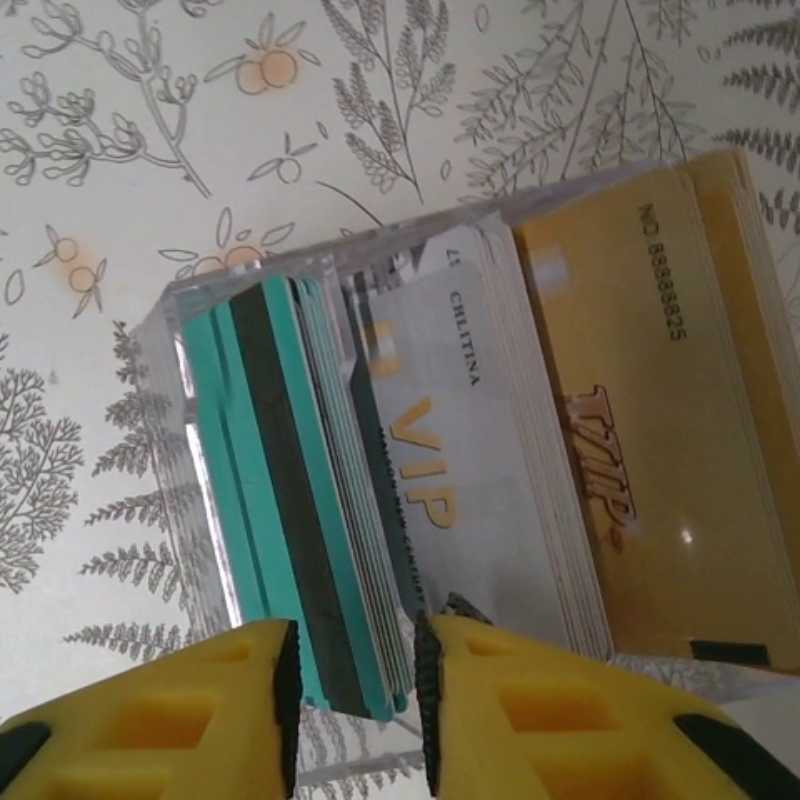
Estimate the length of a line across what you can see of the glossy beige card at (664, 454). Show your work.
Real size ≈ 8.8 cm
Edge pixels: (599, 193), (715, 657)
Size in the image = √((715 − 599)² + (657 − 193)²) = 478 px
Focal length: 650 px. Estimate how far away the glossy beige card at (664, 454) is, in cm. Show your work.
Distance = focal length × real size ÷ size in the image = 650 × 8.8 ÷ 478 = 12.0 cm
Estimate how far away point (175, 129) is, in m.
0.18
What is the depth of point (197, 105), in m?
0.18
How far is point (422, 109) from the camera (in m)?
0.18
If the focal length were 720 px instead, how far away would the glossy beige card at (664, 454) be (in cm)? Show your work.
Distance = focal length × real size ÷ size in the image = 720 × 8.8 ÷ 478 = 13.3 cm
